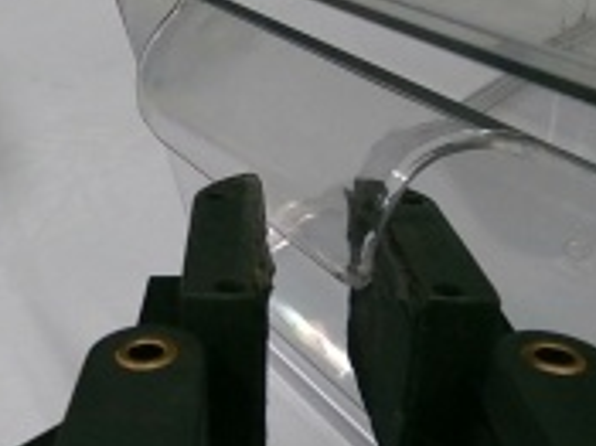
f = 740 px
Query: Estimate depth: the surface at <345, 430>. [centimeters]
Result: 18 cm
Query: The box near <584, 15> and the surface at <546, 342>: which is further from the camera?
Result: the box near <584, 15>
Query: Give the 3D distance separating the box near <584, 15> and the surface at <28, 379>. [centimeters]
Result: 25 cm
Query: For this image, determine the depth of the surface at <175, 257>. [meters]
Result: 0.24 m
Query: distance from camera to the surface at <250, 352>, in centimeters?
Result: 8 cm
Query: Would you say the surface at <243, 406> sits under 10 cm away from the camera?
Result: yep
